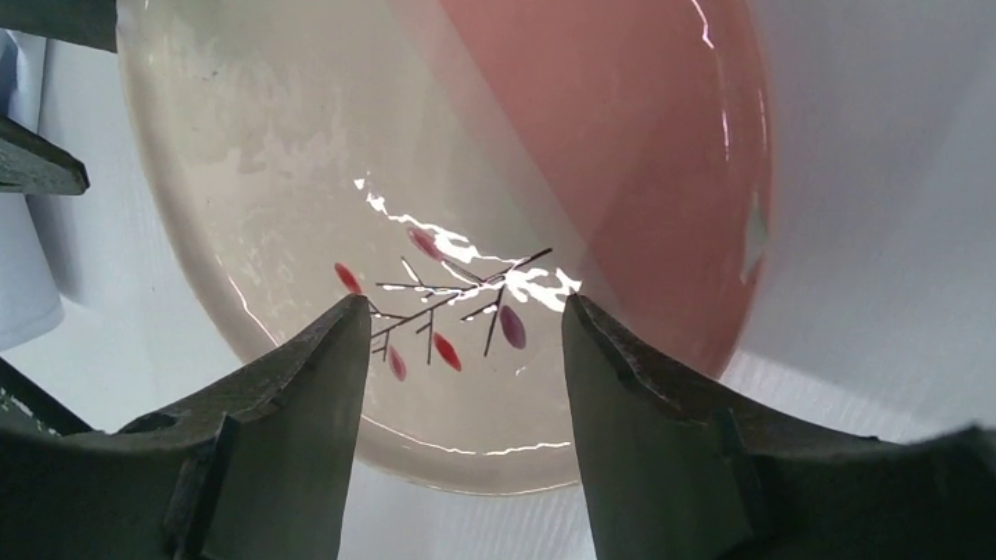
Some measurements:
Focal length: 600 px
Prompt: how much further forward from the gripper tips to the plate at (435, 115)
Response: 4.4 cm

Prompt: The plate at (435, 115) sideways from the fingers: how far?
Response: 0.8 cm to the left

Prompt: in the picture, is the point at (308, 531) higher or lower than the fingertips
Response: lower

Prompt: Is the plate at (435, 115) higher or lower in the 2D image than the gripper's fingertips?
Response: higher

